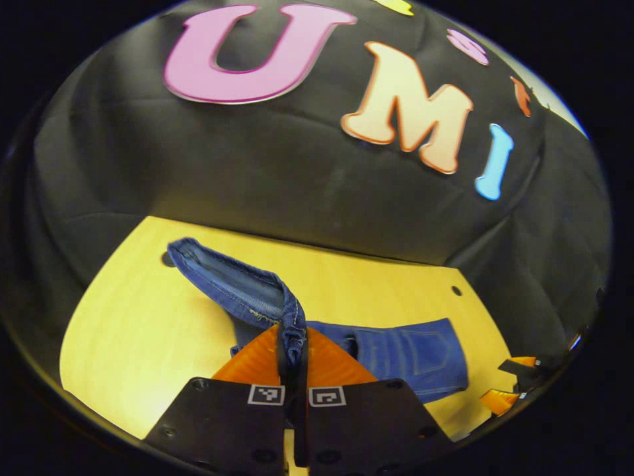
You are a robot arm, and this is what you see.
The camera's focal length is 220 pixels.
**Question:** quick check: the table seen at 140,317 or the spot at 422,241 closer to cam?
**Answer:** The table seen at 140,317.

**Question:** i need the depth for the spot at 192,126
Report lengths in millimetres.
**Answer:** About 283 mm.

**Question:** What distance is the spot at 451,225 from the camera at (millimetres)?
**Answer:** About 568 mm.

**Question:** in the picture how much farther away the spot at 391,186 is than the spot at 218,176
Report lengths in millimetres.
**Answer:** About 70 mm.

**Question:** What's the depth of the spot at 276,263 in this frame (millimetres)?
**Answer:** About 451 mm.

